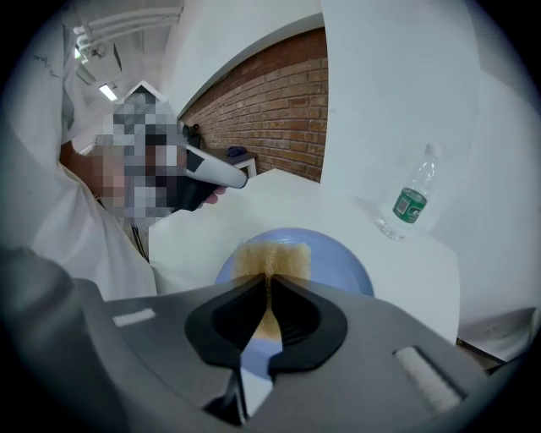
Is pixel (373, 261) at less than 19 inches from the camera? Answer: yes
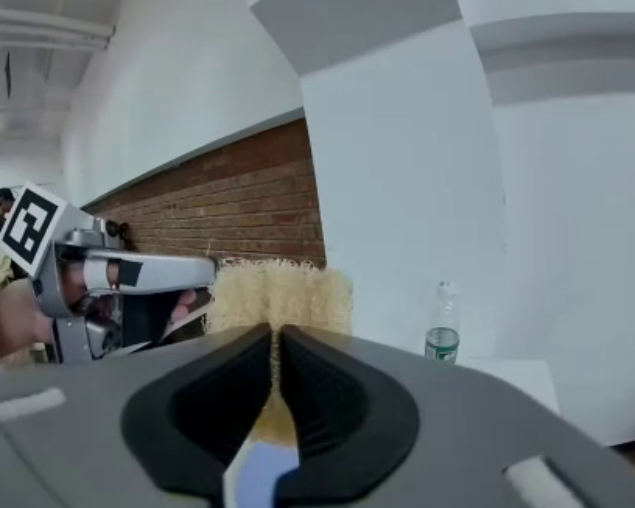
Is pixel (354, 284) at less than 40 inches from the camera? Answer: yes
